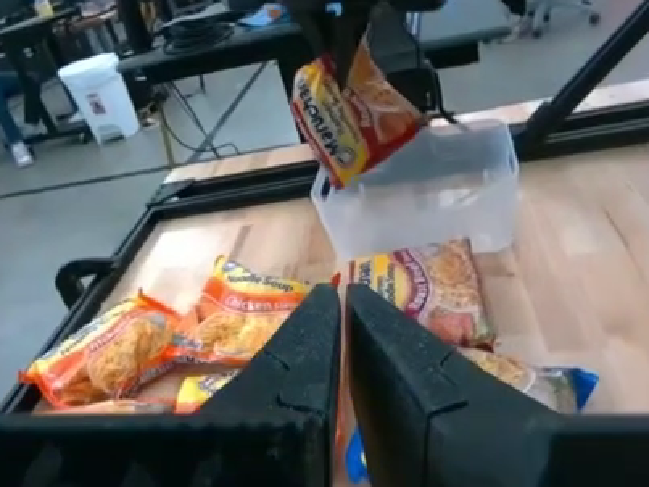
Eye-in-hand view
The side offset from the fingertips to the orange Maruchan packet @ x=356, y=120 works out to 1.9in to the right.
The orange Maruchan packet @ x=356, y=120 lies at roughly 19.3in from the camera.
